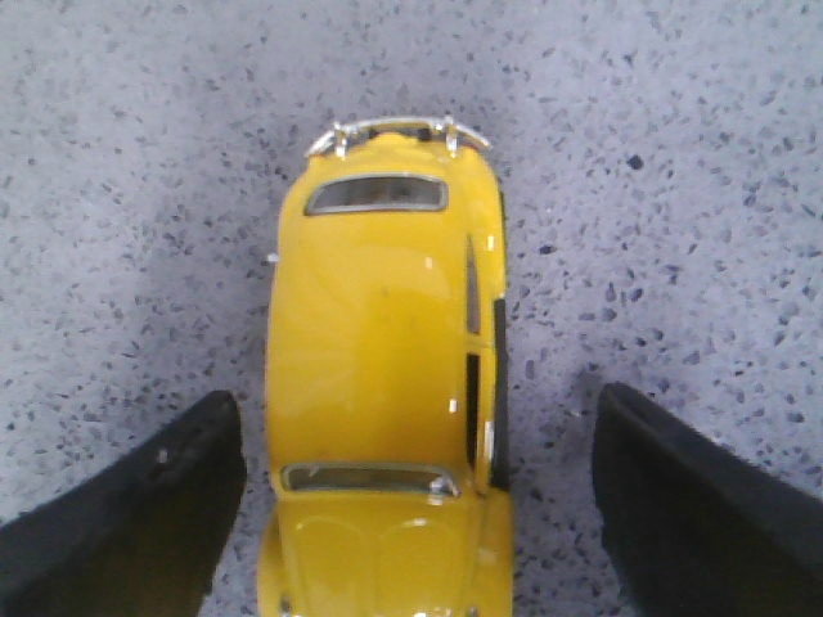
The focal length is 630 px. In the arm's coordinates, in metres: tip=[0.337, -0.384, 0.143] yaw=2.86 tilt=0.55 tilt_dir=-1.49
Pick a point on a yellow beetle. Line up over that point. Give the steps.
Yellow beetle: at (390, 526)
Spot straight below the gripper: (410, 462)
Gap right in the image: about -0.001 m
Gap up in the image: about -0.009 m
Image right, in the arm's axes = (cos(yaw), sin(yaw)) = (cos(2.86), sin(2.86)) = (-0.961, 0.278)
Image up, in the arm's axes = (-sin(yaw), cos(yaw)) = (-0.278, -0.961)
Move = gap right * image right + gap up * image up = -0.001 * (-0.961, 0.278) + (-0.009) * (-0.278, -0.961) = (0.003, 0.008) m
Goal = tip + move = (0.337, -0.384) + (0.003, 0.008) = (0.340, -0.376) m
Length of the move = sqrt(0.003^2 + 0.008^2) = 0.009 m
Lined up before moving (within 0.02 m)? 0.009 < 0.02, so yes
